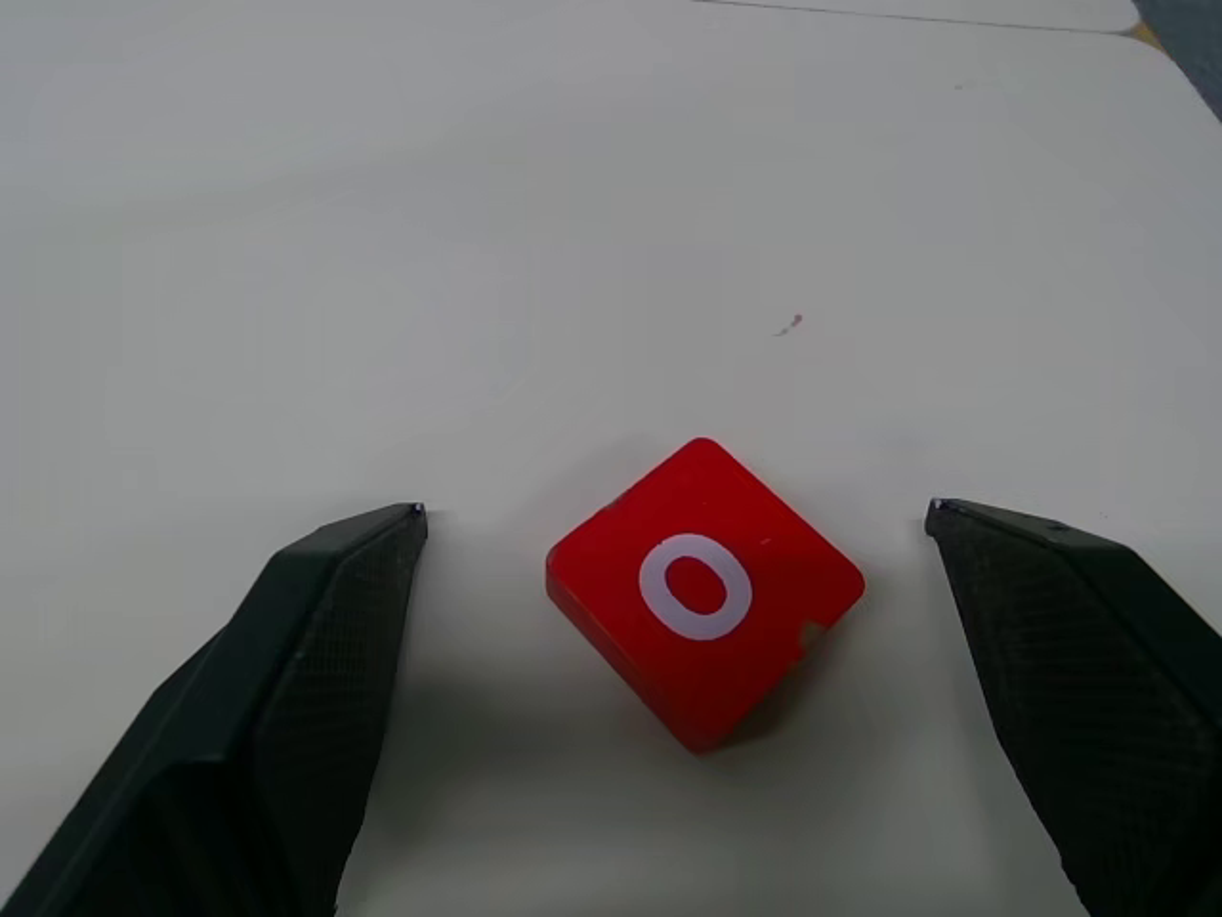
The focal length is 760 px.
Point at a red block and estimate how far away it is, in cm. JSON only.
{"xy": [694, 581], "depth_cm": 9.6}
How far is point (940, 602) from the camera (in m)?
0.111
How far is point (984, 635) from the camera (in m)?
0.088
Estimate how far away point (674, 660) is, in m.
0.091
